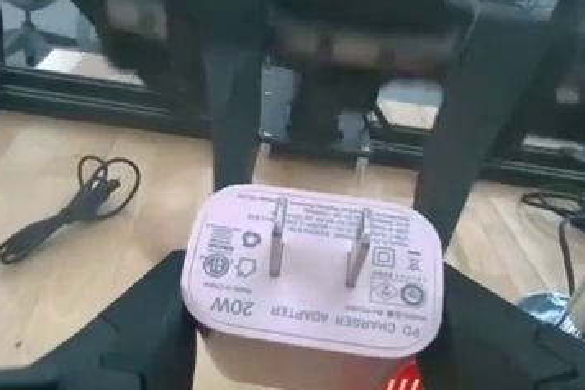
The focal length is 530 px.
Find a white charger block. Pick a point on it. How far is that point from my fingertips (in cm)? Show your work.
Where the fingertips would meet: pixel (315, 289), depth ≈ 10.9 cm
White charger block: pixel (315, 290), depth ≈ 8.4 cm
Forward = object depth − fingertip depth = 8.4 − 10.9 = -2.5 cm
Right of the fingertips ≈ -0.2 cm
Down from the fingertips ≈ -0.4 cm
Straight-line distance = √(forward² + right² + down²) = √((-2.5)² + (-0.2)² + (-0.4)²) = 2.5 cm
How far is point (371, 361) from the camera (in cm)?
8.3
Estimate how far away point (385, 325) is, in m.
0.083
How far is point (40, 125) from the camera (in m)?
0.555
